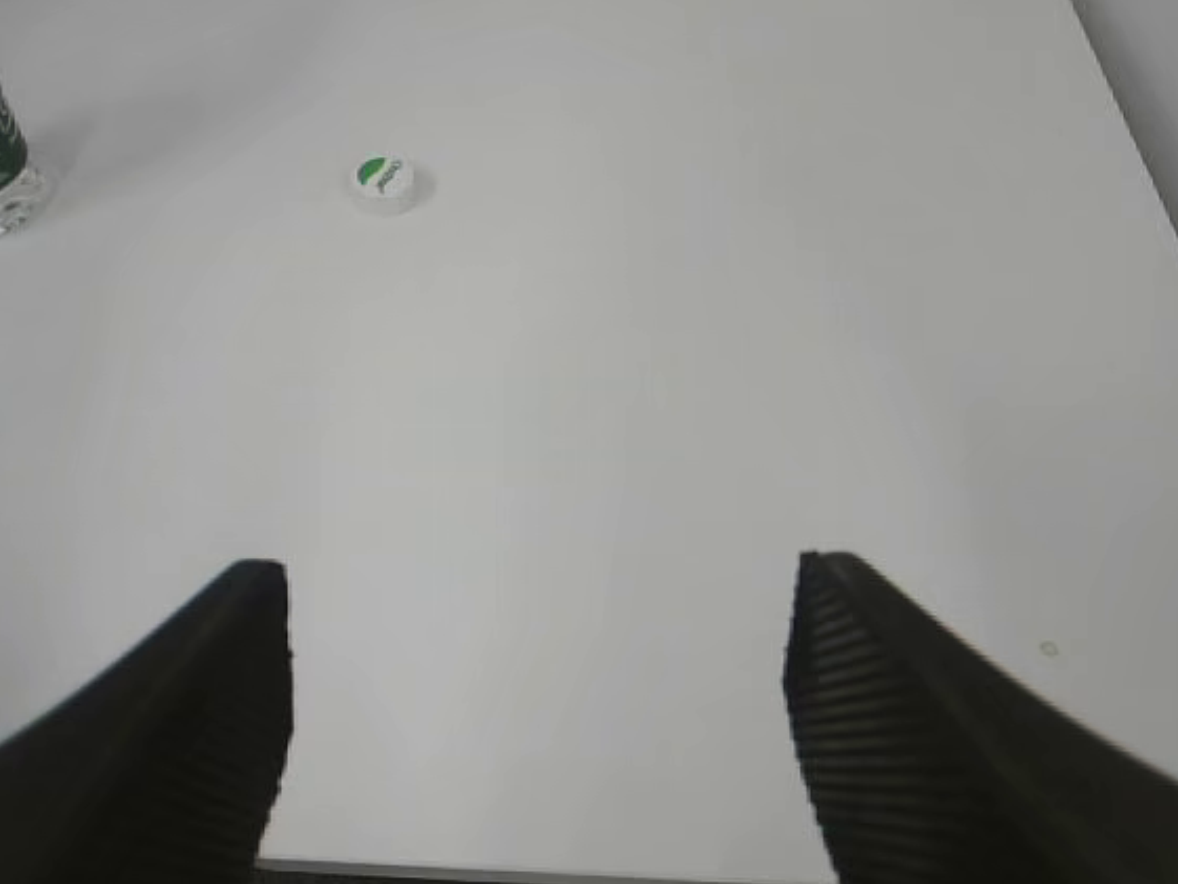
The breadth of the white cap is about 2.5 cm.
